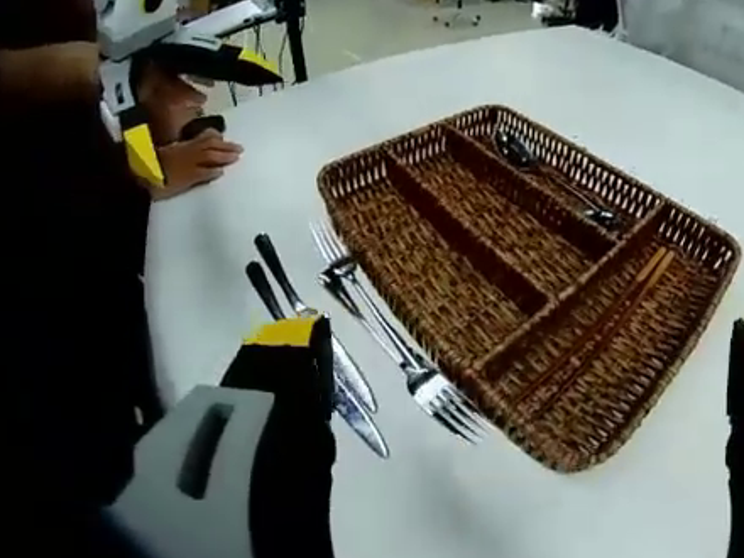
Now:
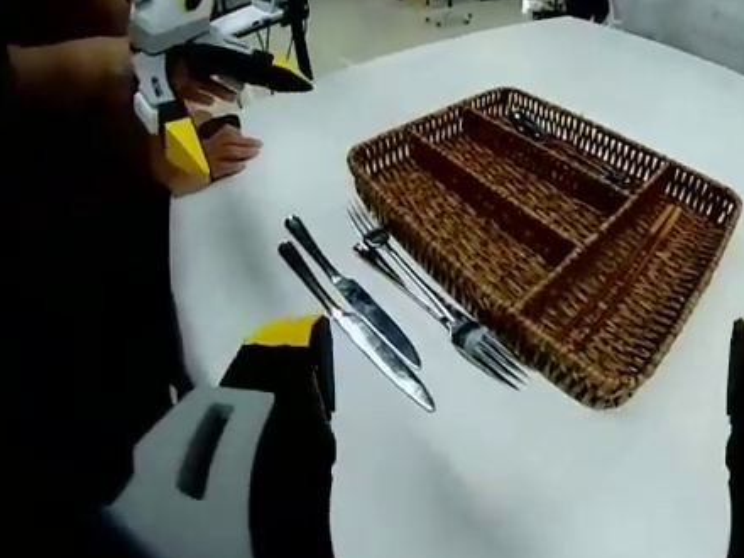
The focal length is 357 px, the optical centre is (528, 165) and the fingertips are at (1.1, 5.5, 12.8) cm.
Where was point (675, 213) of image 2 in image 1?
[667, 258]
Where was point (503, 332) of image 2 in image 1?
[462, 386]
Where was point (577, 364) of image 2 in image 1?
[534, 435]
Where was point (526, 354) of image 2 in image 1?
[485, 412]
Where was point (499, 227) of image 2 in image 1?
[471, 265]
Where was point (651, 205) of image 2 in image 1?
[641, 249]
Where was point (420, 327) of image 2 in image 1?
[378, 369]
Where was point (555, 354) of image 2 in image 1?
[512, 422]
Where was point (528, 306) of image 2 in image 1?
[489, 364]
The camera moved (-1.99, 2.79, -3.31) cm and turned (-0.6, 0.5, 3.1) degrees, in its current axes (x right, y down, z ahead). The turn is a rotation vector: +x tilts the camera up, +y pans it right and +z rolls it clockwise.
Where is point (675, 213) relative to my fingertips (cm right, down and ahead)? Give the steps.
Match in image 1: (667, 258)
Lens distortion: too large to triangulate
Depth by eye ~ 35.0 cm
Right of the camera ~ 15.4 cm
Down from the camera ~ 5.1 cm
From the fingertips = (right, down, depth) - fingertips = (15.4, 5.1, 35.0) - (1.1, 5.5, 12.8) = (14.3, -0.4, 22.2) cm
Would closing now pinch that exact spot? no
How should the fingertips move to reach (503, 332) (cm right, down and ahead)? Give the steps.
Match in image 1: (462, 386)
Lens distortion: too large to triangulate
Depth by eye ~ 23.3 cm
Right of the camera ~ -1.8 cm
Down from the camera ~ 11.9 cm
From the fingertips = (right, down, depth) - fingertips = (-1.8, 11.9, 23.3) - (1.1, 5.5, 12.8) = (-2.9, 6.4, 10.5) cm
Would closing now pinch that exact spot? no
